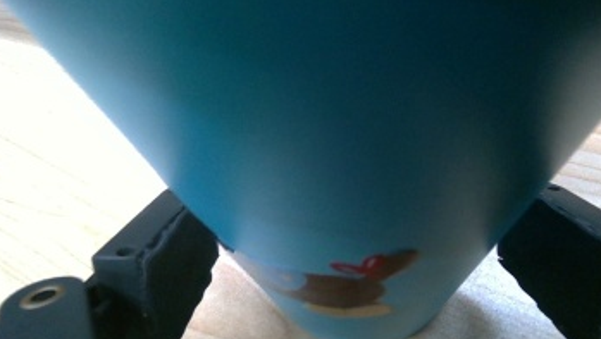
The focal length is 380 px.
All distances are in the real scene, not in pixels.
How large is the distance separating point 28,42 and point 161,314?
0.855 ft

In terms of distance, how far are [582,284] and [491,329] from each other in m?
0.049

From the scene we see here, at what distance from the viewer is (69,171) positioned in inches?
6.73

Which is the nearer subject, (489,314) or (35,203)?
(489,314)

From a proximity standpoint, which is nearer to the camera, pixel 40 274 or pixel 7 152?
pixel 40 274

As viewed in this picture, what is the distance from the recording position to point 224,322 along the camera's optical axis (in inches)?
4.66

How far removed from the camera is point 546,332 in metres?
0.102

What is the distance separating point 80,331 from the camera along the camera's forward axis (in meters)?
0.051

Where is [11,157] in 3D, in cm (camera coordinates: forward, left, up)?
(18.2, 13.4, 0.6)

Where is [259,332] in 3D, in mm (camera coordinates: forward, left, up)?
(115, 12, -50)

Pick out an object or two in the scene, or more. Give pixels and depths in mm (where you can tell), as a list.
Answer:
- table (38, 160): 178 mm
- cup (340, 135)

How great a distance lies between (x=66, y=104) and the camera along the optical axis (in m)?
0.203

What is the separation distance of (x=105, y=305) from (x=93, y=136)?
14.3 cm

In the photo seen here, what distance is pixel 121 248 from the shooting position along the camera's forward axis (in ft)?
0.215

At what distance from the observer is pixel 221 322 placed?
11.9 cm

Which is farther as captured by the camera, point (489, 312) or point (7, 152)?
point (7, 152)

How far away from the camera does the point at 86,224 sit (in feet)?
0.495

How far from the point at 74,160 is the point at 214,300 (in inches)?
3.97
